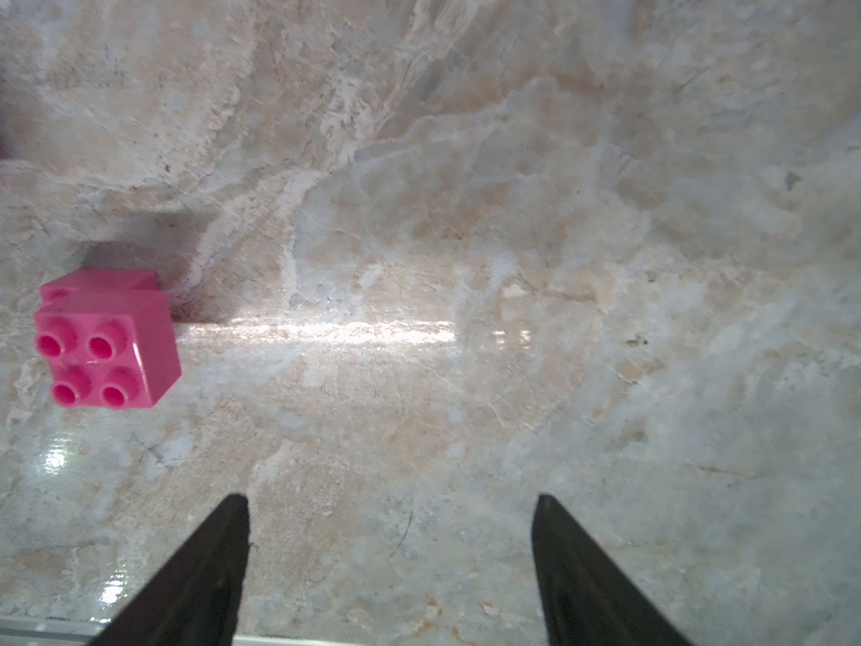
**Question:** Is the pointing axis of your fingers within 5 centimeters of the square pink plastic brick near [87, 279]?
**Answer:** No.

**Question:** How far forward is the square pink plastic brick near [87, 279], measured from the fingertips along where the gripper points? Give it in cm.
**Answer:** 7

